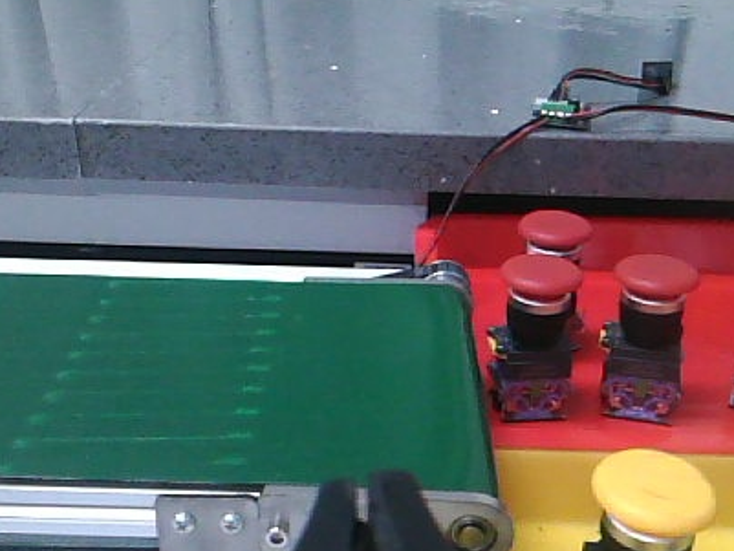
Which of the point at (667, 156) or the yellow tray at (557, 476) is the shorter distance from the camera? The yellow tray at (557, 476) is the nearer one.
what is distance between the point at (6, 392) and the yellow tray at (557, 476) Around 220 mm.
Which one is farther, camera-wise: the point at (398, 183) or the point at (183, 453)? The point at (398, 183), I'd say.
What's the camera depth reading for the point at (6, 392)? I'd estimate 333 mm.
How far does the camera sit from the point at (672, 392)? Estimated at 431 mm.
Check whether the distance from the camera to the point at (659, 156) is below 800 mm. yes
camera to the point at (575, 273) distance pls 415 mm.
